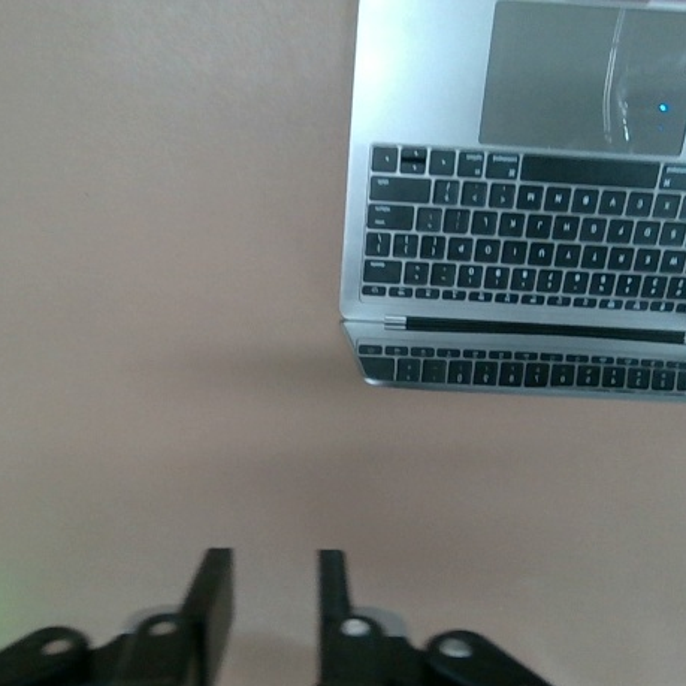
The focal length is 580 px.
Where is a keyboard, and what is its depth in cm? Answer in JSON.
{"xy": [470, 224], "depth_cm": 39.2}
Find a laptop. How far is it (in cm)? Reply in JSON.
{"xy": [565, 205], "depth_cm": 38.9}
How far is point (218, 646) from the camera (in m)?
0.149
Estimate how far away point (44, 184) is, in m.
0.390
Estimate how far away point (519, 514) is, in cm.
46.5
